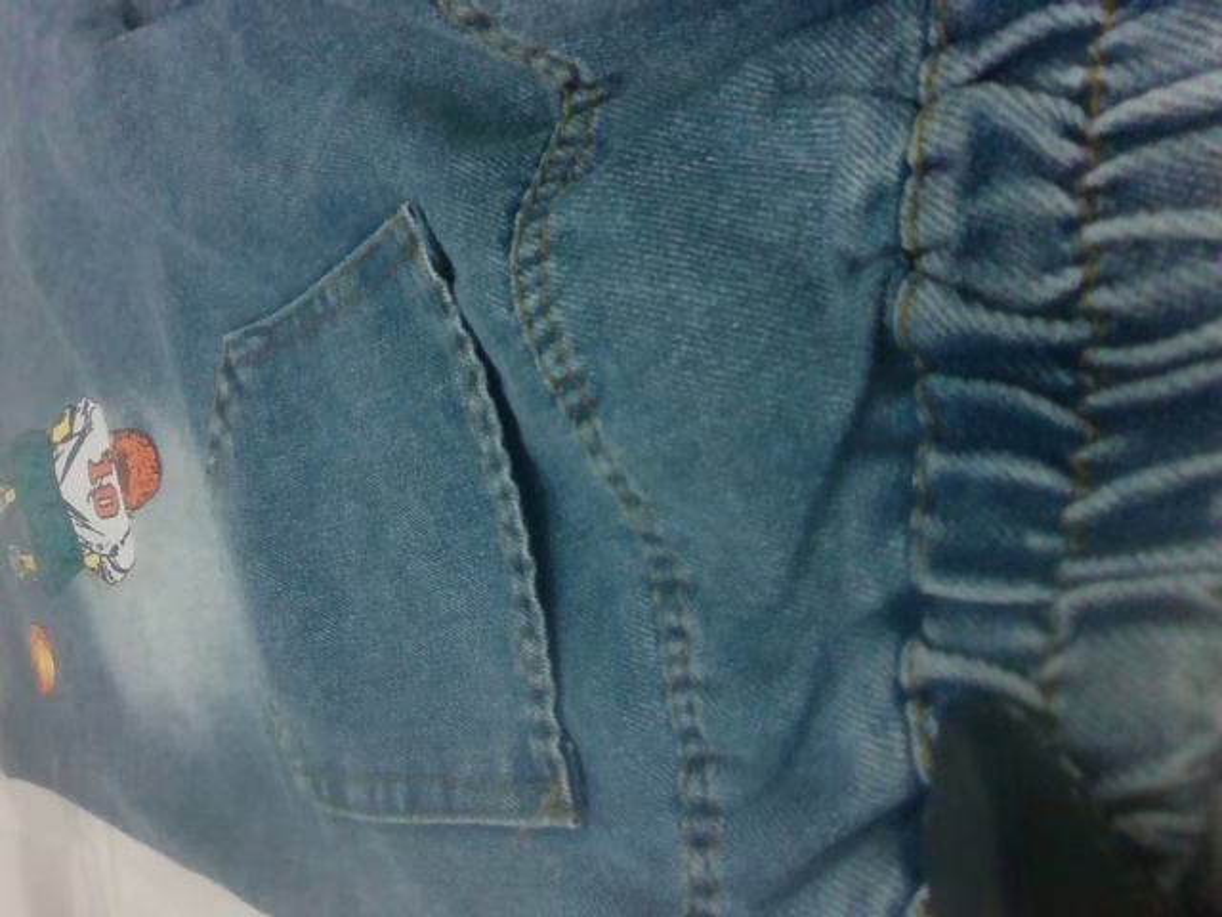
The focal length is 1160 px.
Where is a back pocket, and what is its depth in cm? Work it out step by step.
Position in the image: (358, 463)
Edge pixels: (314, 287), (451, 822)
Size in pixels = √((451 - 314)² + (822 - 287)²) = 552 px
Physical size ≈ 11.7 cm
Depth = focal length · physical size / size in pixels = 1160 · 11.7 / 552 = 24.6 cm
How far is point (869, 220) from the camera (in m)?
0.14
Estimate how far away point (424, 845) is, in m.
0.25
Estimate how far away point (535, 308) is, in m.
0.18
